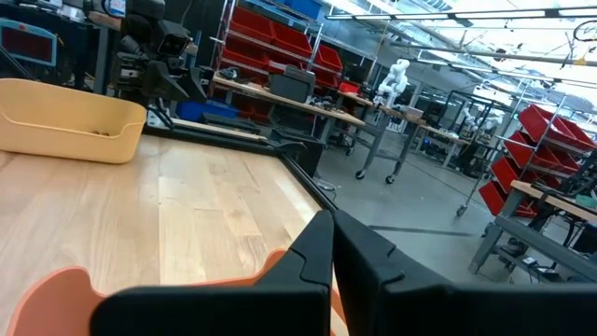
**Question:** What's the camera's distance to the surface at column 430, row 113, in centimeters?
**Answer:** From the viewpoint of this photo, the surface at column 430, row 113 is 450.5 centimeters away.

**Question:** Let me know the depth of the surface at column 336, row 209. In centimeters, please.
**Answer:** The estimated depth of the surface at column 336, row 209 from the camera is 53.3 centimeters.

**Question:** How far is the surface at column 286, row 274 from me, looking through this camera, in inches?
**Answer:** The surface at column 286, row 274 sits 2.4 inches from the camera.

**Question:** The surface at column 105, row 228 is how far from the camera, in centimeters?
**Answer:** The surface at column 105, row 228 appears at a camera distance of 33.4 centimeters.

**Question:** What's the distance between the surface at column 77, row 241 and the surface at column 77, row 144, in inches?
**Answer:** distance from the surface at column 77, row 241 to the surface at column 77, row 144 is roughly 7.8 inches

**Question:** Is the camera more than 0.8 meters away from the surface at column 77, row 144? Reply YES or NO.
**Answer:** NO

